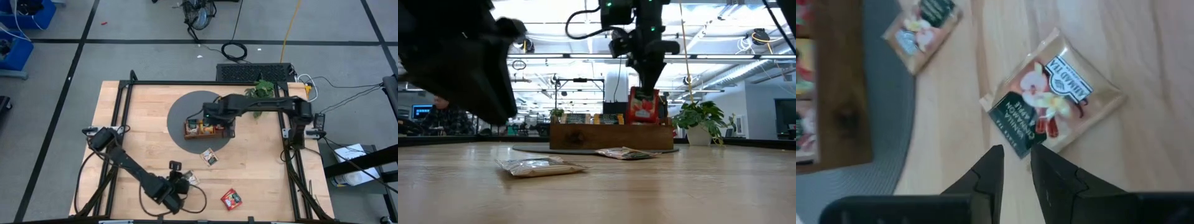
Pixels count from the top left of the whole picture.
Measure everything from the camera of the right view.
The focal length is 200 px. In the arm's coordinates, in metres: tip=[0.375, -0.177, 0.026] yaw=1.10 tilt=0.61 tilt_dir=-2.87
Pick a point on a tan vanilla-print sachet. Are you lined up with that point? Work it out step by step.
Tan vanilla-print sachet: at (1054, 93)
Spot straight below the gripper: (1032, 145)
Offset right in the picture ≈ 0.017 m
Offset up in the picture ≈ 0.035 m
Picture right, in the arm's axes = (cos(yaw), sin(yaw)) = (cos(1.10), sin(1.10)) = (0.454, 0.891)
Picture up, in the arm's axes = (-sin(yaw), cos(yaw)) = (-0.891, 0.454)
Move = offset right · picture right + offset up · picture up = 0.017 · (0.454, 0.891) + 0.035 · (-0.891, 0.454) = (-0.023, 0.031) m
New position = tip + move = (0.375, -0.177) + (-0.023, 0.031) = (0.352, -0.146) m
Distance to move = √((-0.023)² + 0.031²) = 0.039 m
Lined up (within 0.02 m)? 0.039 ≥ 0.02, so no
